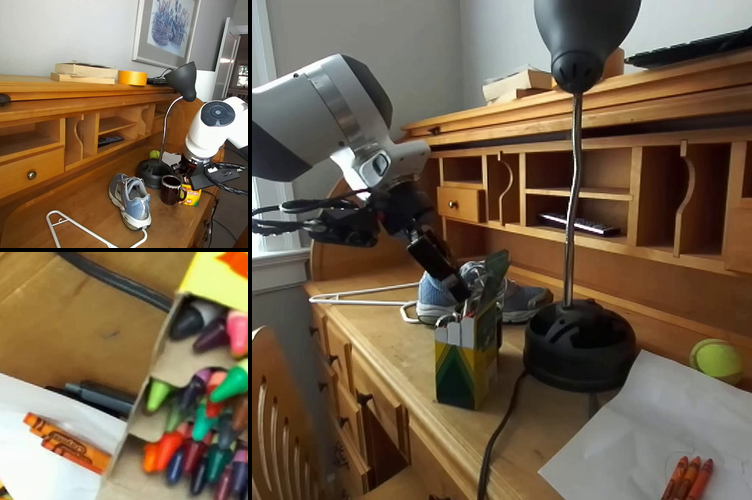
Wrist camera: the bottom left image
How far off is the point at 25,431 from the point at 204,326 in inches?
12.11

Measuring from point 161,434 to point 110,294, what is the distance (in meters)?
0.147

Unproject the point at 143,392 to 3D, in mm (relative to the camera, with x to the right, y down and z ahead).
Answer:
(6, 5, 185)

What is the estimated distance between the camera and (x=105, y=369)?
380mm

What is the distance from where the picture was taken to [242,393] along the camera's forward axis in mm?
178

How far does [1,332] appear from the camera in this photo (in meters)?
0.392

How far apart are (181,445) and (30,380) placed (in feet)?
0.789

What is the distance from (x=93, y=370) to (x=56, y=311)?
0.047m

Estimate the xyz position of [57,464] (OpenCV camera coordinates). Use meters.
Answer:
(-0.050, 0.070, 0.489)

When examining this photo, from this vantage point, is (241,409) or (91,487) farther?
(91,487)

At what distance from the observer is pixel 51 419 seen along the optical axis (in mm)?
452

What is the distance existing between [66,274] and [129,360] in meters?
0.063

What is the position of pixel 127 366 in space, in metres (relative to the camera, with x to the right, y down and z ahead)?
(0.003, -0.006, 0.367)

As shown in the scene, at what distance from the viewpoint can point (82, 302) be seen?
13.40 inches

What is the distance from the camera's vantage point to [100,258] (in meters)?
0.308

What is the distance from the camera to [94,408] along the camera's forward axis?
36.7 cm

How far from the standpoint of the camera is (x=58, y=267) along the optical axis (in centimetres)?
32.6

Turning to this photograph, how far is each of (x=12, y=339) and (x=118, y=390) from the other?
0.069m

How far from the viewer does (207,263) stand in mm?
180
